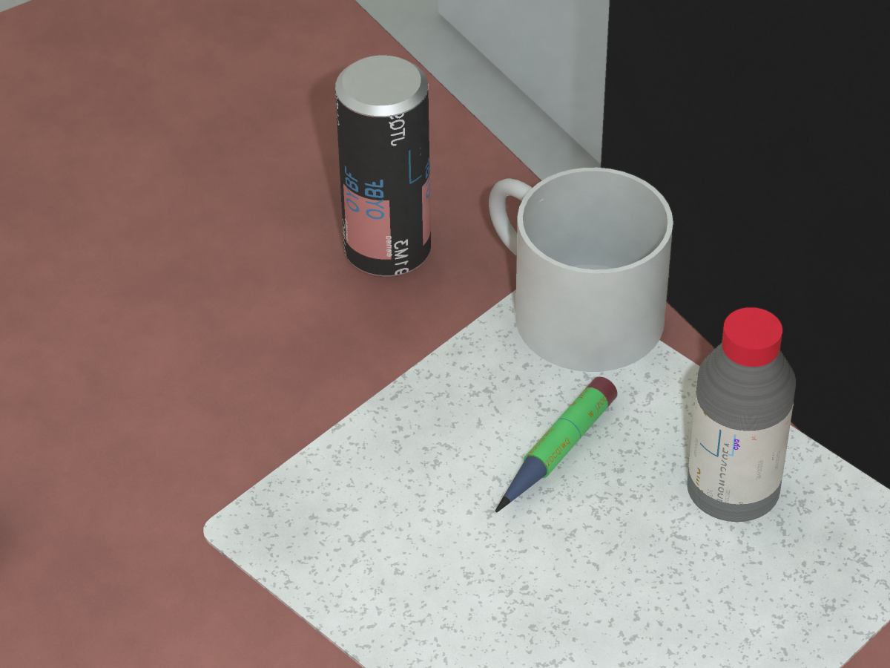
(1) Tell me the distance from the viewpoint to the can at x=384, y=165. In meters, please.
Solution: 1.3 m.
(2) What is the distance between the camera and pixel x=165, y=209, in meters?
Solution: 1.4 m.
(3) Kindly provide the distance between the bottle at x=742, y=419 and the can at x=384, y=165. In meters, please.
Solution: 0.3 m.
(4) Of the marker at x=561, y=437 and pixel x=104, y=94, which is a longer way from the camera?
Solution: Pixel x=104, y=94.
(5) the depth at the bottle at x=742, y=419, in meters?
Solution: 1.2 m.
